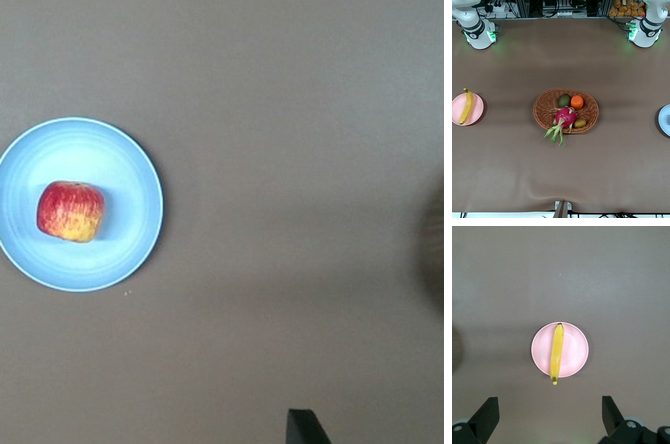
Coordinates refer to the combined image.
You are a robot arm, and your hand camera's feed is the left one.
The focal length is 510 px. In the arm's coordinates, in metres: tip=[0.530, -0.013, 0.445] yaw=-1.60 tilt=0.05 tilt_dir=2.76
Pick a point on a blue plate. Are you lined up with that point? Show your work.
Blue plate: at (127, 234)
Going straight down, the gripper lands at: (167, 247)
Error right in the image ≈ -0.048 m
Error up in the image ≈ 0.019 m
Image right, in the arm's axes = (cos(yaw), sin(yaw)) = (cos(-1.60), sin(-1.60)) = (-0.029, -1.000)
Image up, in the arm's axes = (-sin(yaw), cos(yaw)) = (1.000, -0.029)
Move = error right × image right + error up × image up = -0.048 × (-0.029, -1.000) + 0.019 × (1.000, -0.029) = (0.020, 0.047) m
New position = tip + move = (0.530, -0.013) + (0.020, 0.047) = (0.550, 0.034) m
Distance to move = √(0.020² + 0.047²) = 0.051 m
Lined up (within 0.02 m)? 0.051 ≥ 0.02, so no
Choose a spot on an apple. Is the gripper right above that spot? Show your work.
Apple: at (70, 211)
Going straight down, the gripper lands at: (167, 247)
Error right in the image ≈ -0.099 m
Error up in the image ≈ 0.052 m
Image right, in the arm's axes = (cos(yaw), sin(yaw)) = (cos(-1.60), sin(-1.60)) = (-0.029, -1.000)
Image up, in the arm's axes = (-sin(yaw), cos(yaw)) = (1.000, -0.029)
Move = error right × image right + error up × image up = -0.099 × (-0.029, -1.000) + 0.052 × (1.000, -0.029) = (0.055, 0.097) m
New position = tip + move = (0.530, -0.013) + (0.055, 0.097) = (0.585, 0.084) m
Distance to move = √(0.055² + 0.097²) = 0.112 m
Lined up (within 0.02 m)? 0.112 ≥ 0.02, so no
